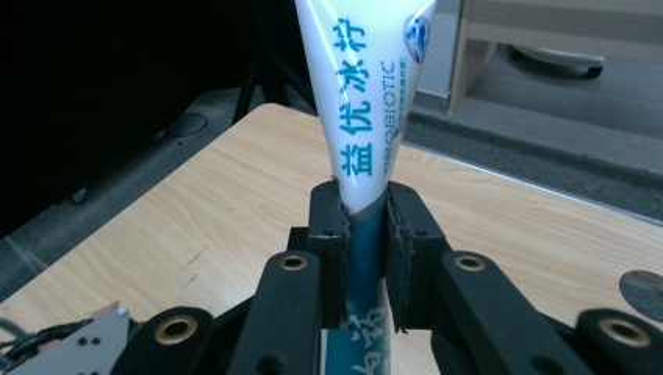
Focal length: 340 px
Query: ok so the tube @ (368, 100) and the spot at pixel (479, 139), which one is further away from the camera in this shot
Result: the spot at pixel (479, 139)
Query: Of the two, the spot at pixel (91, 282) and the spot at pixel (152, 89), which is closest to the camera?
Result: the spot at pixel (91, 282)
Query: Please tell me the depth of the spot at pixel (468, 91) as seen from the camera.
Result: 62.1 inches
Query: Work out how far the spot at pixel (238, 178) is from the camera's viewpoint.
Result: 18.2 inches
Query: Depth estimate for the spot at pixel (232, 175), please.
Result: 18.5 inches
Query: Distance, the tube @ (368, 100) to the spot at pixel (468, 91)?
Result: 66.1 inches
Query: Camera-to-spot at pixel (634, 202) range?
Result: 42.7 inches
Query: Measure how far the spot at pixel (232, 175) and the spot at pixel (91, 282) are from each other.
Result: 7.9 inches
